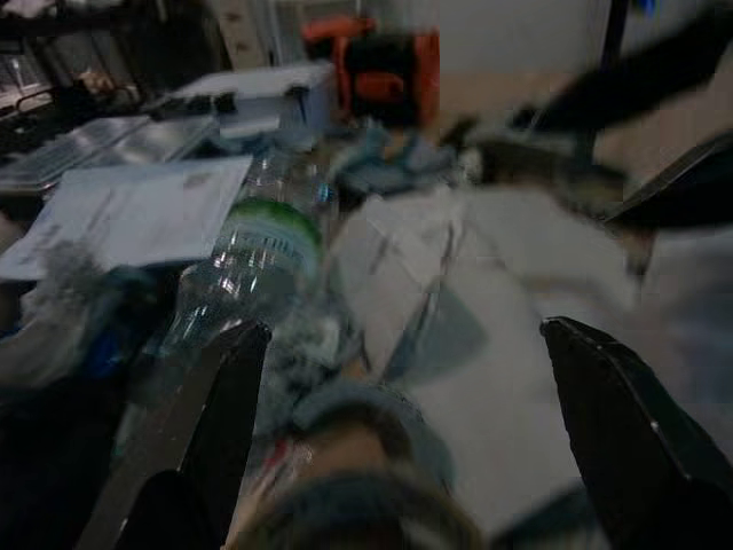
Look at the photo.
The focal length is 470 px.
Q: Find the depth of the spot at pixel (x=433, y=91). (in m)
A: 0.457 meters from the camera.
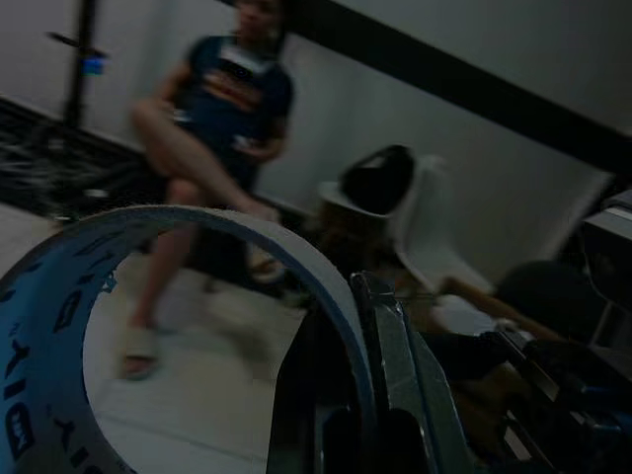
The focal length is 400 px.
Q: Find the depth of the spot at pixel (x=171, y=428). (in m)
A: 0.873 meters from the camera.
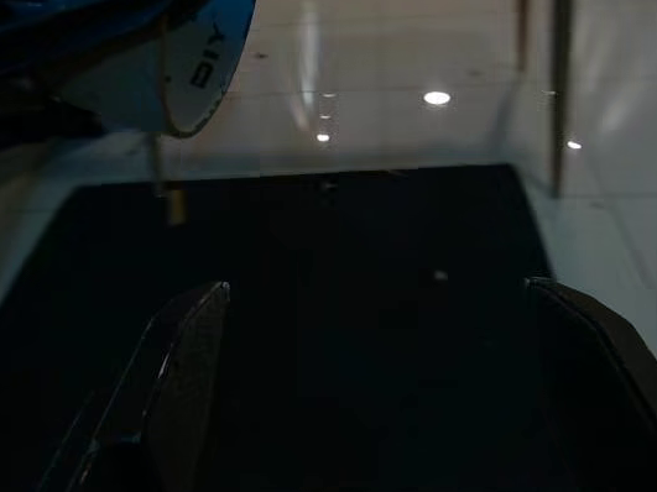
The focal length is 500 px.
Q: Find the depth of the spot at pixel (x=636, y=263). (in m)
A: 1.029 meters from the camera.
